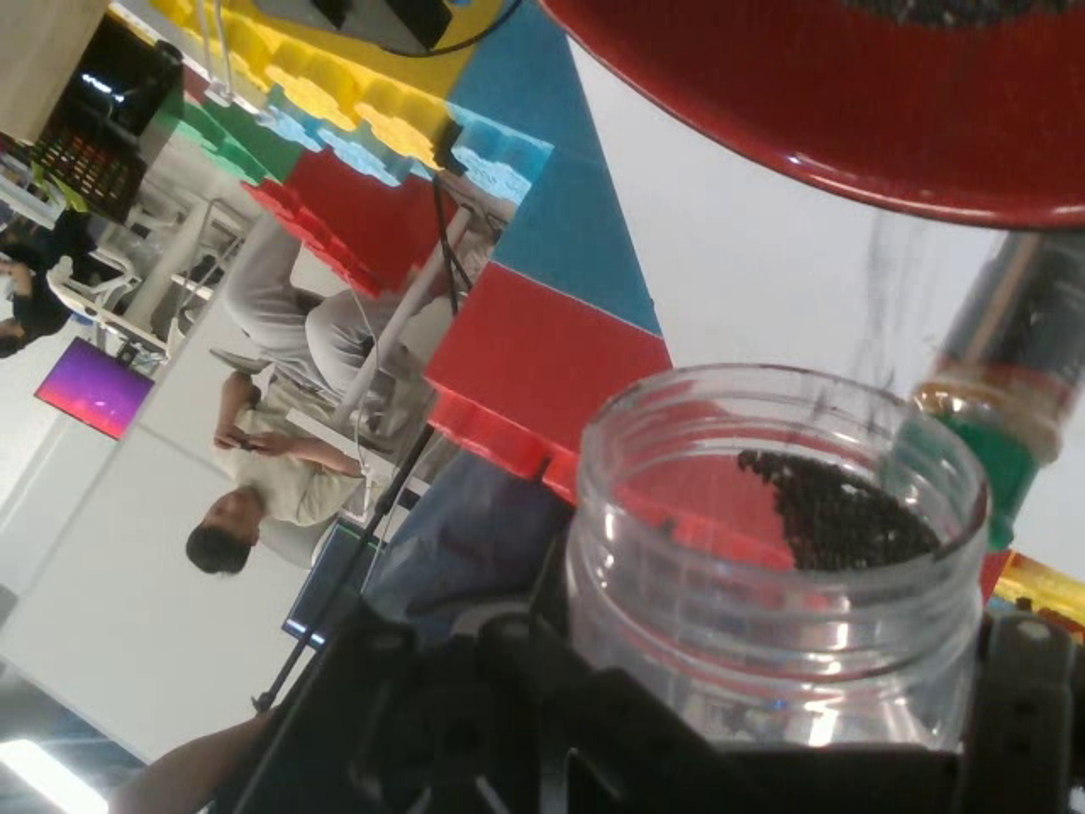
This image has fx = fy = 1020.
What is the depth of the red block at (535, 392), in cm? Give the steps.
Physical size: about 18.9 cm
Endpoints: (496, 464), (584, 303)
Apparent size = sqrt((584 - 496)^2 + (464 - 303)^2) = 183 px
Depth = focal length * physical size / apparent size = 1020 * 18.9 / 183 = 105.3 cm
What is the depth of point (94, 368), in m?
4.190
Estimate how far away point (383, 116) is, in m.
1.223
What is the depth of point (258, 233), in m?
2.772
